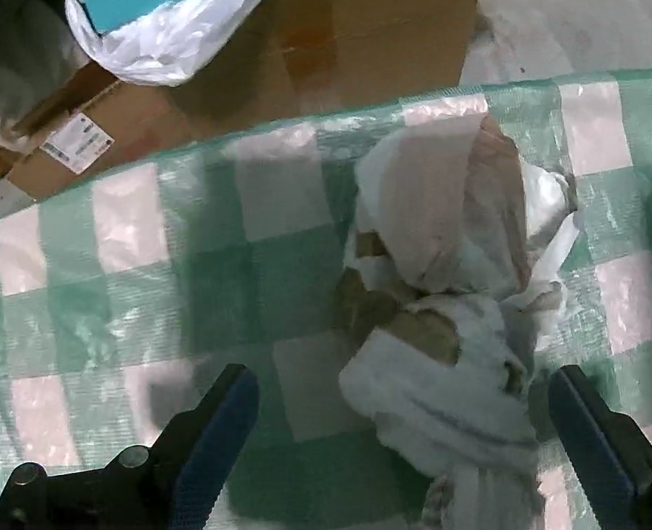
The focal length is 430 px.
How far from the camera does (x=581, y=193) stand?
13.5cm

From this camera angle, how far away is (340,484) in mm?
133

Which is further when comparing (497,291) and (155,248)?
(155,248)

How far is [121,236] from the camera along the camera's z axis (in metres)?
0.144

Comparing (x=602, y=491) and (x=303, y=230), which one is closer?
(x=602, y=491)

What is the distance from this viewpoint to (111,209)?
5.66 inches

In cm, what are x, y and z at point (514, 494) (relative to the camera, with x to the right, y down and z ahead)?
(4.7, 6.2, 9.3)

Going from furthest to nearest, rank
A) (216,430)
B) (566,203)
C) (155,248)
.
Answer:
(155,248), (566,203), (216,430)

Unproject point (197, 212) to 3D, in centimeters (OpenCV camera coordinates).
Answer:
(-4.5, -1.8, 14.3)

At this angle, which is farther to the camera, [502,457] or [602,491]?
[502,457]

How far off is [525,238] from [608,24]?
776mm

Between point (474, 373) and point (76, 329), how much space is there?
14.0cm

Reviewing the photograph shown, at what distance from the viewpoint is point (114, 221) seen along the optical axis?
0.472ft

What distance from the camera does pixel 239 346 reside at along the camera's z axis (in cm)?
14.2

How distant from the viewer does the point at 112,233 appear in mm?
144

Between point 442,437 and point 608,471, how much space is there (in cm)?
4.2

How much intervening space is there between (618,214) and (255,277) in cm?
13.7

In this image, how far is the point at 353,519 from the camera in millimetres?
130

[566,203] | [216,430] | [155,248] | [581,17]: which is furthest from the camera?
[581,17]

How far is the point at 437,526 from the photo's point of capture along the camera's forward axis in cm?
9.5

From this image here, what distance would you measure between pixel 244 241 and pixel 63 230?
77mm

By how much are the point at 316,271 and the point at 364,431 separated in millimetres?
56

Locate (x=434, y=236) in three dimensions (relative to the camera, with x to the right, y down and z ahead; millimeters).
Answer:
(27, -7, 102)
